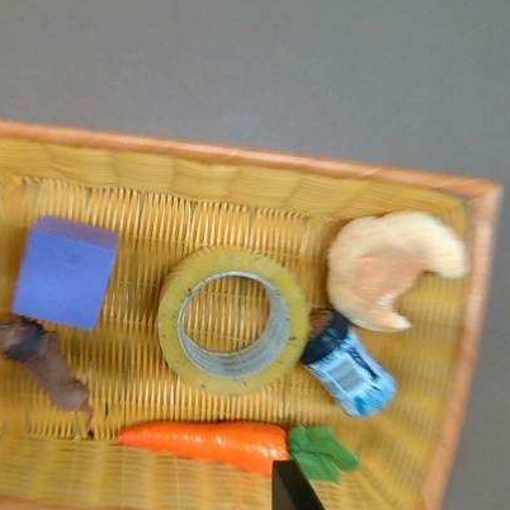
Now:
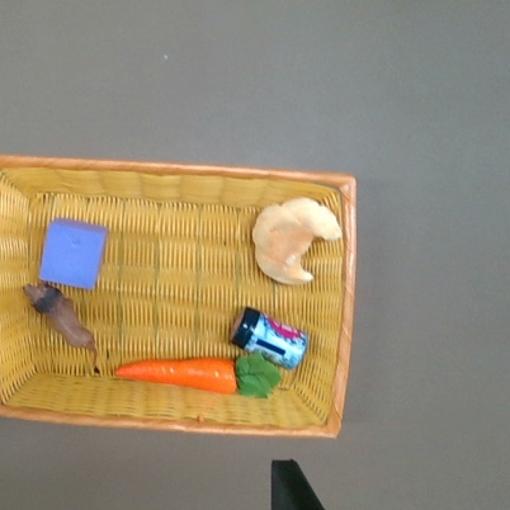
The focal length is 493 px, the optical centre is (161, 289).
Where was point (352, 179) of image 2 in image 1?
[496, 188]
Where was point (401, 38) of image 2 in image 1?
out of view
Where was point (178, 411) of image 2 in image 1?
[205, 500]
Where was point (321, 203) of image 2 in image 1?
[442, 221]
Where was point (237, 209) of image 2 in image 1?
[306, 218]
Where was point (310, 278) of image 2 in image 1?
[407, 325]
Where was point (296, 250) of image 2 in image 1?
[396, 287]
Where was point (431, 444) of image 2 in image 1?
out of view
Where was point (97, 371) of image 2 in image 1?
[90, 433]
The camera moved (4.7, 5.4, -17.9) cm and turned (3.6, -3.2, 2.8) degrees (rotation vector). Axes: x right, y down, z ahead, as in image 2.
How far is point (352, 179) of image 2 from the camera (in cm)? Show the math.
Same point in image 1: (496, 188)
Lens distortion: small
Corrected for the turn = (496, 188) rotated by (-3.6, 3.2, -2.8) degrees = (529, 199)
Parallax in x = 529 - 352 = 177 px
Pixels from centre = 529 - 161 = 368 px
Depth = (focal length * move right - pixels from centre * move ahead) / parallax = (493 * 4.7 - 368 * (-17.9)) / 177 = (2317.1 - (-6587.2)) / 177 = 8904.3 / 177 = 50.3 cm
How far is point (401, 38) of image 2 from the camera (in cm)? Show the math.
Same point in image 1: out of view, so can't triangulate
Depth ~ 54.6 cm
